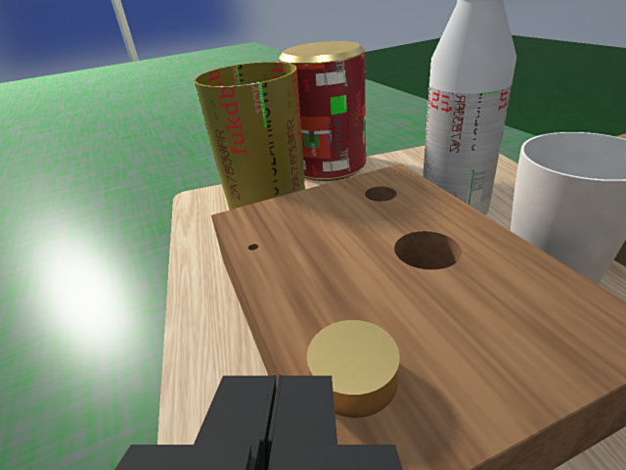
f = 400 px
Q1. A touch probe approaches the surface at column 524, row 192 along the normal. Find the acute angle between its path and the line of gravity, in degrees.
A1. Approximately 87°.

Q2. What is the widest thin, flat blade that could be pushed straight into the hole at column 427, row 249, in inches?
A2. Approximately 1.4 in.

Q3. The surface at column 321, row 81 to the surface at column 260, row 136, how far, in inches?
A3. Approximately 3.1 in.

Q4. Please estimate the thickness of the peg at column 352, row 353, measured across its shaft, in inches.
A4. Approximately 1.3 in.

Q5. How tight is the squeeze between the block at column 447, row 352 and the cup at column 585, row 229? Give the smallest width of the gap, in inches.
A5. Approximately 0.4 in.

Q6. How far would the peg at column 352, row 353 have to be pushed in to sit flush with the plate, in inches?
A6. Approximately 0.5 in.

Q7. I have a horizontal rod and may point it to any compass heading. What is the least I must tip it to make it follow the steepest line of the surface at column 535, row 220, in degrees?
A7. Approximately 86°.

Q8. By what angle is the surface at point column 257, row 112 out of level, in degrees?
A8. Approximately 88°.

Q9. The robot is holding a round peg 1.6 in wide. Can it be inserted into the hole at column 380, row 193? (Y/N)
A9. N.

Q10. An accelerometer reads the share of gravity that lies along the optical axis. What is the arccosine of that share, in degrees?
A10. Approximately 56°.

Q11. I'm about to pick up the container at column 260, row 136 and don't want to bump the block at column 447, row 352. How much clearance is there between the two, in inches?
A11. Approximately 1.4 in.

